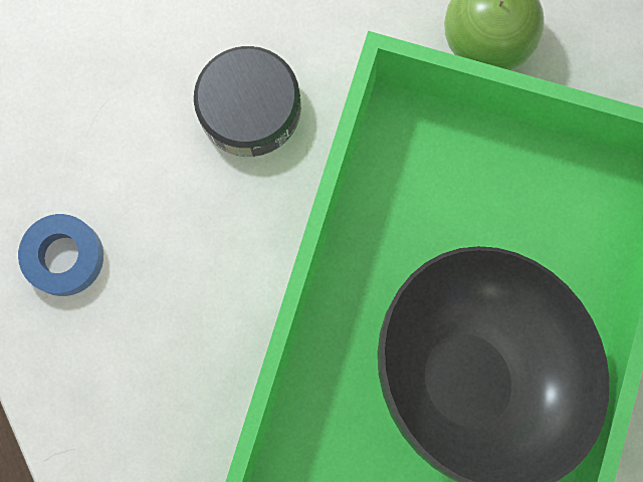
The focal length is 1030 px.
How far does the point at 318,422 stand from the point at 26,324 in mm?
246

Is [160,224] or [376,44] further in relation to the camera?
[160,224]

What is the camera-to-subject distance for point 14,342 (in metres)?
0.824

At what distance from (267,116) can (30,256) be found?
21.7cm

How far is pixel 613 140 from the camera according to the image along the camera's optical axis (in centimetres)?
82.1

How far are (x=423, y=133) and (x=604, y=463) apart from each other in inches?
11.63

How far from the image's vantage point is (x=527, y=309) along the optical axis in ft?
2.525

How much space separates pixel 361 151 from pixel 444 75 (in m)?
0.095

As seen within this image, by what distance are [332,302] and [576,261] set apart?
197 millimetres

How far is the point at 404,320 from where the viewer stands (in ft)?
2.426

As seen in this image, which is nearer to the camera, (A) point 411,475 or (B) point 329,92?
(A) point 411,475

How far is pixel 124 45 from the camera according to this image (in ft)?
2.845

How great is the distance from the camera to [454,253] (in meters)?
0.729

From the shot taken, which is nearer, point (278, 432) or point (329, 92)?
point (278, 432)

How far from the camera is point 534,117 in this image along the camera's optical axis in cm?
82.6

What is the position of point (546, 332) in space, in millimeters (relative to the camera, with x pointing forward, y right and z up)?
(768, 167, -68)

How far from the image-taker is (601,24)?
2.824ft

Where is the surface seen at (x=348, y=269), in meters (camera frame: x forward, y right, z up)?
(0.825, 0.021, -0.023)

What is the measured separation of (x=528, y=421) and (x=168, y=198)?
33.4 centimetres

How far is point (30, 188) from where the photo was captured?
0.847 metres

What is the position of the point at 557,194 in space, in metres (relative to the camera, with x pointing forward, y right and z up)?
(0.832, 0.190, 0.038)
